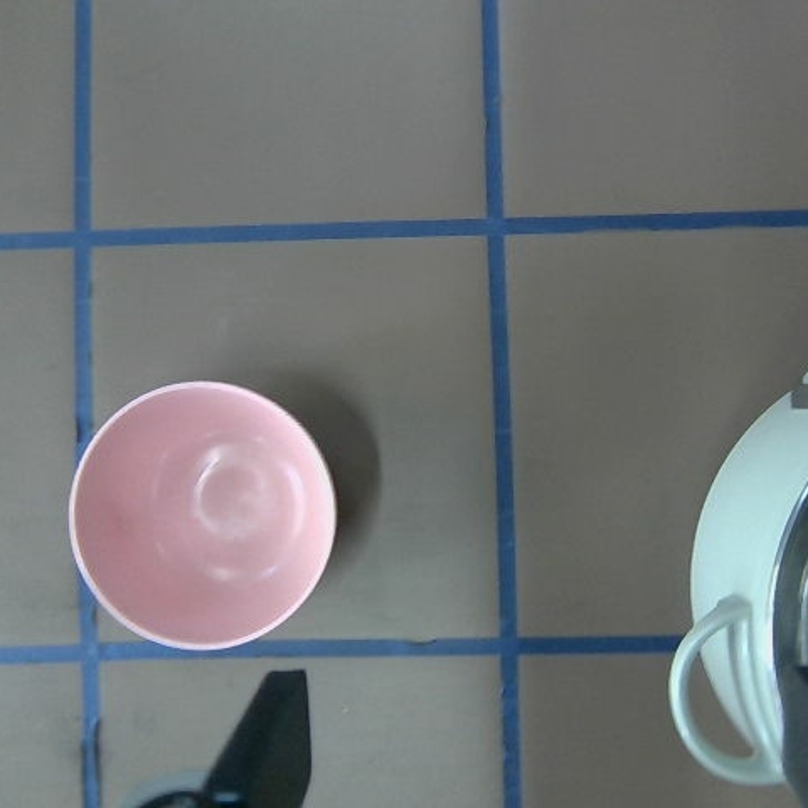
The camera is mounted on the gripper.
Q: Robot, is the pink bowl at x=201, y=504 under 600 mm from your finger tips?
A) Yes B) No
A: A)
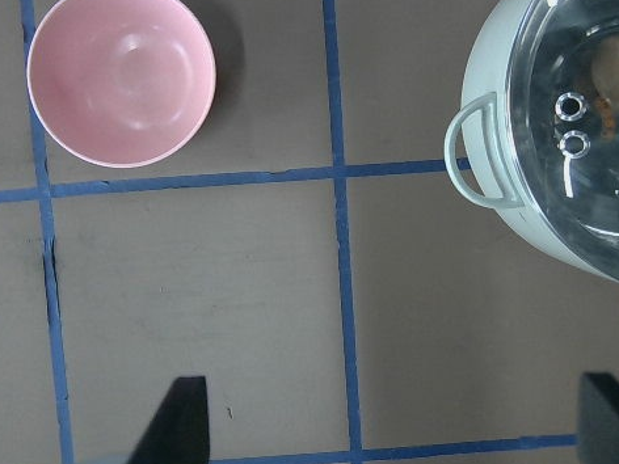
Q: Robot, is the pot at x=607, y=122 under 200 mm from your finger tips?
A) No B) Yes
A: A)
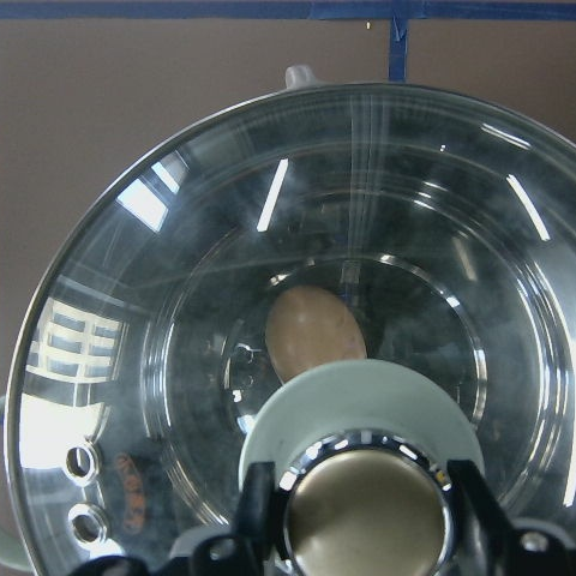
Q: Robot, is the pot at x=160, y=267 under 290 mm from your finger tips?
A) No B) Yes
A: B)
